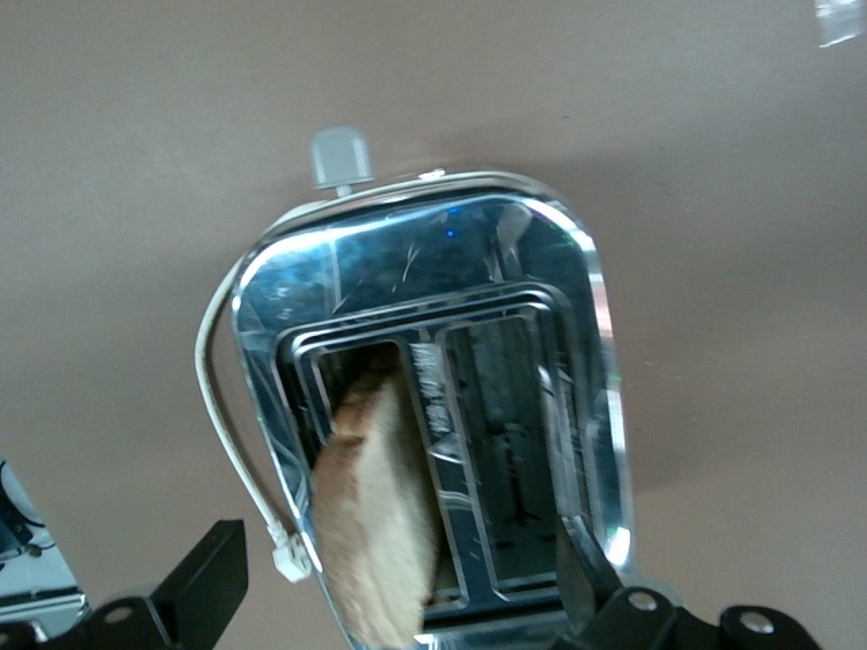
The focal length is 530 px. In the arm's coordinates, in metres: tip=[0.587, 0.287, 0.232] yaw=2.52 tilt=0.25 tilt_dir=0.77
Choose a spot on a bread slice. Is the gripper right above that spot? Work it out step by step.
Bread slice: pixel (378, 522)
Spot straight below the gripper: (419, 434)
Error right in the image: about -0.014 m
Error up in the image: about -0.021 m
Image right, in the arm's axes = (cos(yaw), sin(yaw)) = (cos(2.52), sin(2.52)) = (-0.813, 0.582)
Image up, in the arm's axes = (-sin(yaw), cos(yaw)) = (-0.582, -0.813)
Move = error right * image right + error up * image up = -0.014 * (-0.813, 0.582) + (-0.021) * (-0.582, -0.813) = (0.024, 0.009) m
Goal = tip + move = (0.587, 0.287) + (0.024, 0.009) = (0.611, 0.296) m
Distance to move = sqrt(0.024^2 + 0.009^2) = 0.026 m
Lined up (within 0.02 m)? 0.026 >= 0.02, so no
